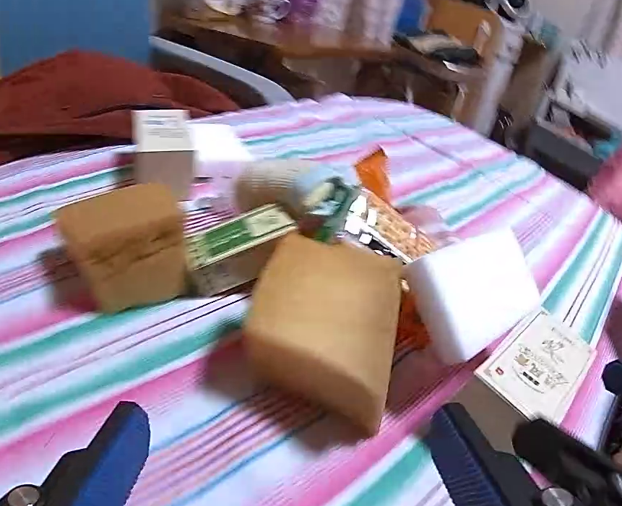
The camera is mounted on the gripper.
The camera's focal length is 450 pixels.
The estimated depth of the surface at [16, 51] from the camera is 689 mm.
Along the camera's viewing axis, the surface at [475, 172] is 578 mm out.
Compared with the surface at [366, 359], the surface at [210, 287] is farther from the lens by 82 mm.
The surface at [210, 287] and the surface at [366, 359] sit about 124 mm from each other.
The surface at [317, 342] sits 200 mm from the camera.
